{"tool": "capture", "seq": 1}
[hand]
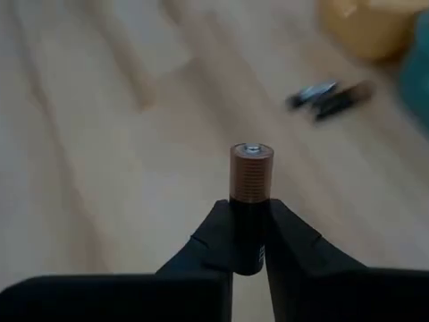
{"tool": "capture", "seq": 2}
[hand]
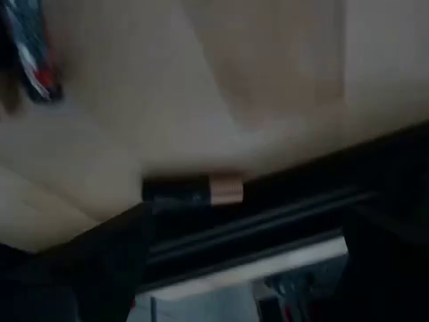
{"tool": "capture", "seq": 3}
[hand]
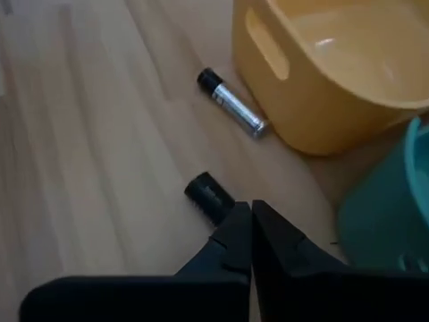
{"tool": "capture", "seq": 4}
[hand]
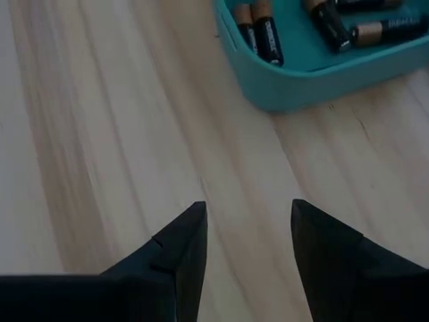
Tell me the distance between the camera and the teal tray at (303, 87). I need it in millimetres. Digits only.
140

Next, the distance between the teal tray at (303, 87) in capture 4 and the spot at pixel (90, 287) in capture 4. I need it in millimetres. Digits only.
130

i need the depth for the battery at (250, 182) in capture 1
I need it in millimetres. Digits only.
92

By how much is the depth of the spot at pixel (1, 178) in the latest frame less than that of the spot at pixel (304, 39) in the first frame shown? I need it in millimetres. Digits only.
83

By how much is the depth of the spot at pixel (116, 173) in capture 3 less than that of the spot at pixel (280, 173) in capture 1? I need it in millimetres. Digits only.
80

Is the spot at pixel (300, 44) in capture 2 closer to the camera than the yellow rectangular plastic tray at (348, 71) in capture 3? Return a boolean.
true

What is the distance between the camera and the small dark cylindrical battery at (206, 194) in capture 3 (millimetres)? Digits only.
122

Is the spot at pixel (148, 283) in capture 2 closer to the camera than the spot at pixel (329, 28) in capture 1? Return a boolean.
true

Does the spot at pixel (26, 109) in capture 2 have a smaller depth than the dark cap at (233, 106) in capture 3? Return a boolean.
true

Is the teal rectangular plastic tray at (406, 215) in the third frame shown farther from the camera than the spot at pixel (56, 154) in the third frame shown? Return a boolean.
false

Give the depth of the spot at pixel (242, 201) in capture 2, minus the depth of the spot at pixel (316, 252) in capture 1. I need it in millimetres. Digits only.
88

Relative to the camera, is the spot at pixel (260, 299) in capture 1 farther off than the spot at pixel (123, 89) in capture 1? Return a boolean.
false

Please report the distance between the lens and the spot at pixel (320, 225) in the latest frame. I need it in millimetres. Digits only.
81

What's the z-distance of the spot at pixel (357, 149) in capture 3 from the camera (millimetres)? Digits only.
149

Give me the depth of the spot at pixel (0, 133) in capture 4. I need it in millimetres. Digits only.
183

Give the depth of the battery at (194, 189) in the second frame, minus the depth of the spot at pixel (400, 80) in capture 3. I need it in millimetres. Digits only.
-22

